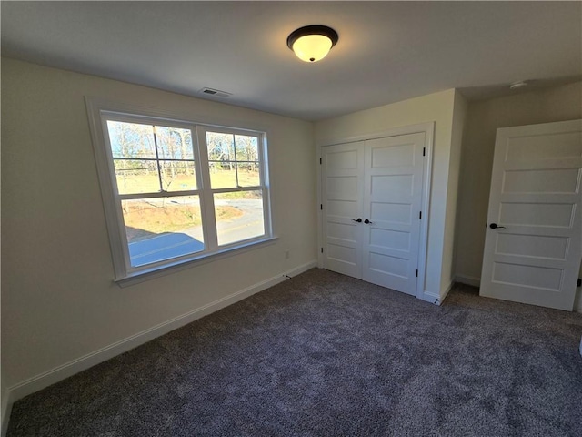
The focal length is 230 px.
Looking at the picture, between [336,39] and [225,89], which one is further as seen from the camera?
[225,89]

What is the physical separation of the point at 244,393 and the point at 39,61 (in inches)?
106

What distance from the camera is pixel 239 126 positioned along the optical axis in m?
2.79

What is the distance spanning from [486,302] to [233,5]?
3.62m

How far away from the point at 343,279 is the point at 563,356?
215cm

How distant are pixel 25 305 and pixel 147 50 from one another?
1985mm

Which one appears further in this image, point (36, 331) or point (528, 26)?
point (36, 331)

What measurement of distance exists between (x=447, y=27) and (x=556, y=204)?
2327 millimetres

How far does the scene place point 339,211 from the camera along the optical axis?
3.59 metres

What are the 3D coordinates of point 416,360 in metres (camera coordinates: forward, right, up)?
(1.92, 1.03, -1.16)

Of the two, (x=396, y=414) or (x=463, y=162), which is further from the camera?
(x=463, y=162)

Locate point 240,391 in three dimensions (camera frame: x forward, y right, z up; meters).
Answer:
(1.71, -0.37, -1.26)

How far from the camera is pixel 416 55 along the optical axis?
1.67m

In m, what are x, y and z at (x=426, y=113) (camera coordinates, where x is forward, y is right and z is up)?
(2.56, 1.48, 1.15)

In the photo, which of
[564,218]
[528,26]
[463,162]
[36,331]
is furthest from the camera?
[463,162]

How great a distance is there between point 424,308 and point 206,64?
3180mm

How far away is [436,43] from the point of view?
152cm

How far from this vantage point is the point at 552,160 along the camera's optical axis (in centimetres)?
238

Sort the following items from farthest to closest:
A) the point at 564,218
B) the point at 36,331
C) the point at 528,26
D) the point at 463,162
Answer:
the point at 463,162 → the point at 564,218 → the point at 36,331 → the point at 528,26

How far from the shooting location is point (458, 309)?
2.60 metres

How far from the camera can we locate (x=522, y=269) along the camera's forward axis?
2664 millimetres

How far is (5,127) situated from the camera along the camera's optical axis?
60.4 inches

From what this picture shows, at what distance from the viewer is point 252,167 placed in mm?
3080
